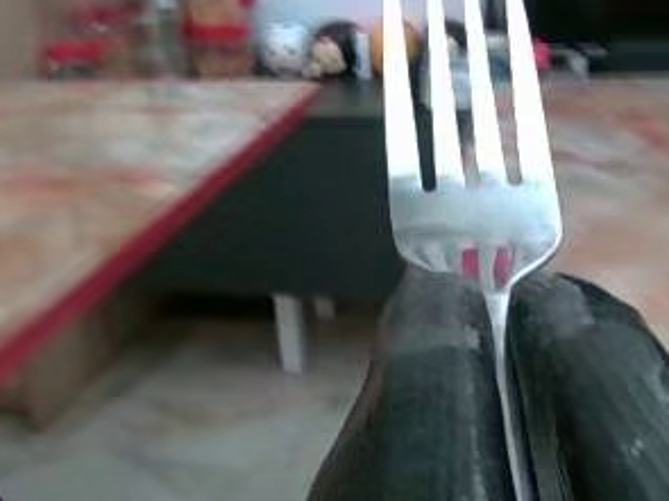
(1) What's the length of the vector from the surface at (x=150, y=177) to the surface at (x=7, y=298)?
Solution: Approximately 23.0cm
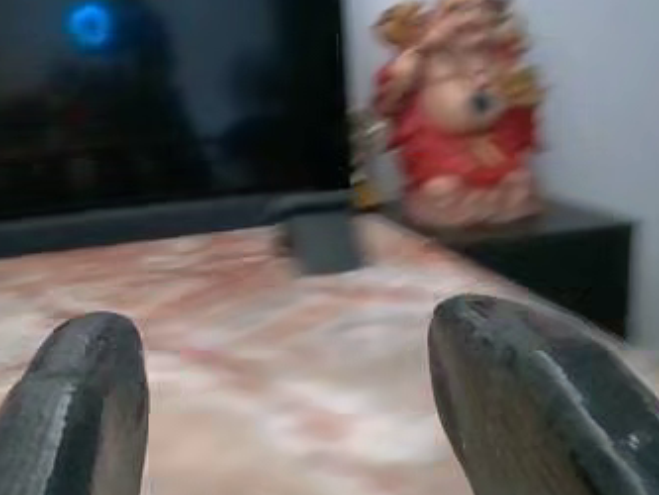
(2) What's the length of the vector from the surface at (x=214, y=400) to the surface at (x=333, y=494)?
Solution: Approximately 12.2cm
